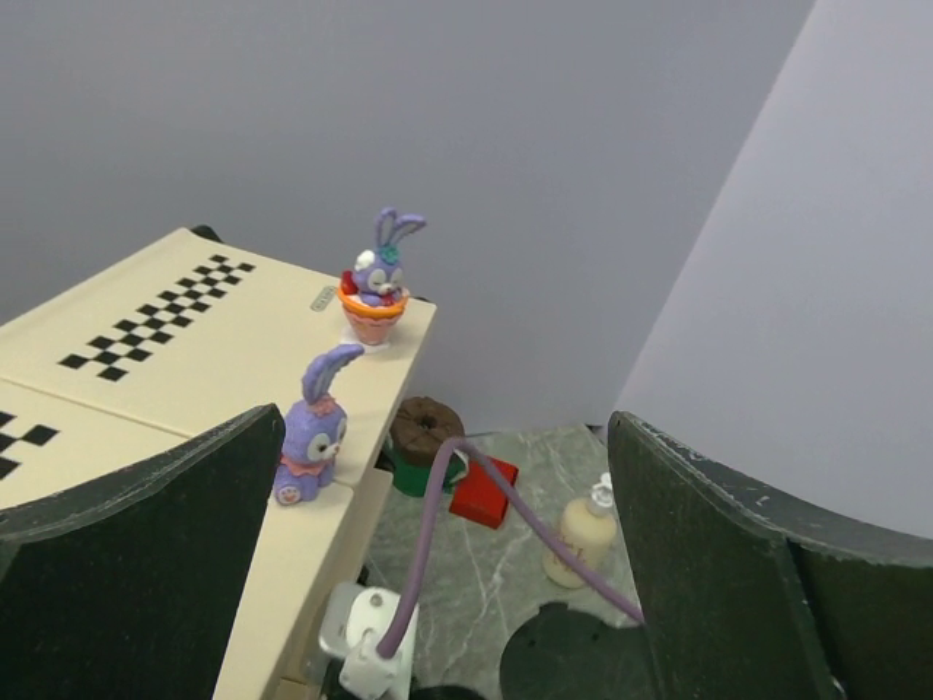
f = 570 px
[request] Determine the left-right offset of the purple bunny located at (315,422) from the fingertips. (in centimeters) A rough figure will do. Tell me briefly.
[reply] Probably 7cm to the left.
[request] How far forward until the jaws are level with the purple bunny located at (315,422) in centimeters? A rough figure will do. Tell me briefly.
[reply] 7cm from the fingertips.
